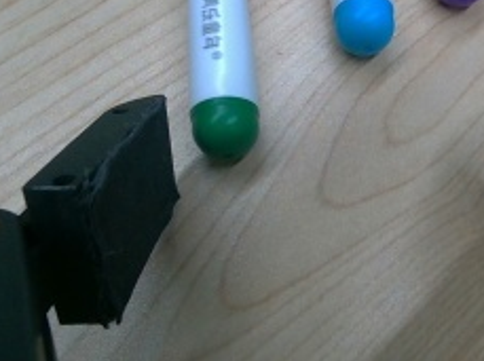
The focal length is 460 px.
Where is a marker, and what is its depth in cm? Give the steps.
Location: (220, 53)
Endpoints: (188, 26), (247, 24)
Size in the image = √((247 - 188)² + (26 - 24)²) = 59 px
Physical size ≈ 1.4 cm
Depth = focal length × physical size / size in the image = 460 × 1.4 / 59 = 10.9 cm
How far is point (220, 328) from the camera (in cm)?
9.1
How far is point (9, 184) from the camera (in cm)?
10.3
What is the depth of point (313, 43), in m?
0.120
